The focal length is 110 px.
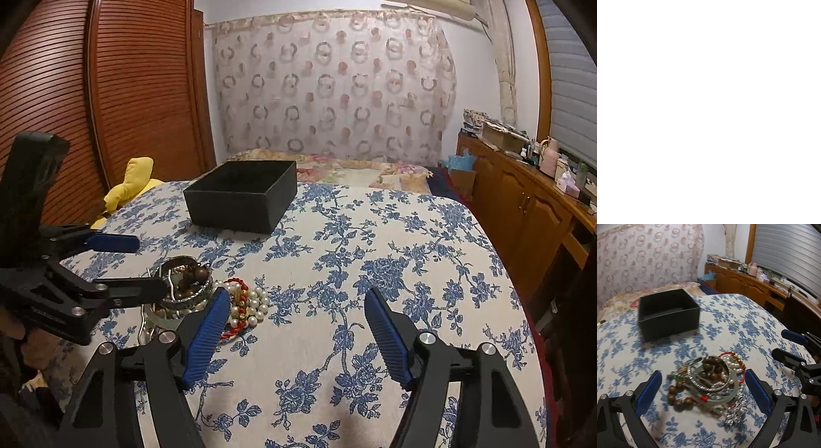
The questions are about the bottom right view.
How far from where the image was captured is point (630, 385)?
12.8 centimetres

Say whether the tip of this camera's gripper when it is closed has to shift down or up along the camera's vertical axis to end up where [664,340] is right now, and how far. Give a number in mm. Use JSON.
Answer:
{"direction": "up", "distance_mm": 32}

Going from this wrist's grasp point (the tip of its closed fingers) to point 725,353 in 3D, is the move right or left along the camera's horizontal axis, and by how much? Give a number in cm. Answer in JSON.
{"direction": "right", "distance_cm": 3.6}

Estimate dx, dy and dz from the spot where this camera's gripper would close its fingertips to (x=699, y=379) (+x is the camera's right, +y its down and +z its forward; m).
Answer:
(-0.006, 0.017, 0.006)

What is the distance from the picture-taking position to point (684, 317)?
20.6 centimetres

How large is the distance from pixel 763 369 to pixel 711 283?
6.237ft

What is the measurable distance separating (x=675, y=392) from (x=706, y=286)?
1387mm

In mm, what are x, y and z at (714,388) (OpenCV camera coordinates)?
(8, 68, 125)

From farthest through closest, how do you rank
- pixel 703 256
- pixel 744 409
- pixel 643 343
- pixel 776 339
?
pixel 703 256, pixel 776 339, pixel 643 343, pixel 744 409

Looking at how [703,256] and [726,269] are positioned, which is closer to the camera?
[726,269]

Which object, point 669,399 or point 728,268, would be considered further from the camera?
point 728,268

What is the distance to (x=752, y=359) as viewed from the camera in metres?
0.204

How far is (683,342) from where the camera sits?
0.699 ft

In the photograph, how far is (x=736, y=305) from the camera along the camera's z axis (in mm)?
370

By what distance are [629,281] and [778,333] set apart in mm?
2182

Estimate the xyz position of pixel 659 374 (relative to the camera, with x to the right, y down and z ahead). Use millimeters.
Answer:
(-53, 41, 100)

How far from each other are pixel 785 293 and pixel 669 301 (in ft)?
4.734

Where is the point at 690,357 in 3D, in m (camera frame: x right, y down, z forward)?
(-0.034, 0.039, 0.191)

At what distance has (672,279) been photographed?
1.803 metres

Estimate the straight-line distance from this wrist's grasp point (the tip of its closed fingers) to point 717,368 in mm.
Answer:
34

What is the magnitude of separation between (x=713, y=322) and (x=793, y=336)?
19.4cm

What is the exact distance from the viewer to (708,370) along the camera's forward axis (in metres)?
0.148

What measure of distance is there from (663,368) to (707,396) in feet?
0.305

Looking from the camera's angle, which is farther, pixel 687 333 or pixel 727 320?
pixel 727 320

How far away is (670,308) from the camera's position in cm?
29.6

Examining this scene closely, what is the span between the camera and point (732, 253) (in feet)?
5.323

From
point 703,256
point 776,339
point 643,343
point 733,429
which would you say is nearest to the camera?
point 733,429
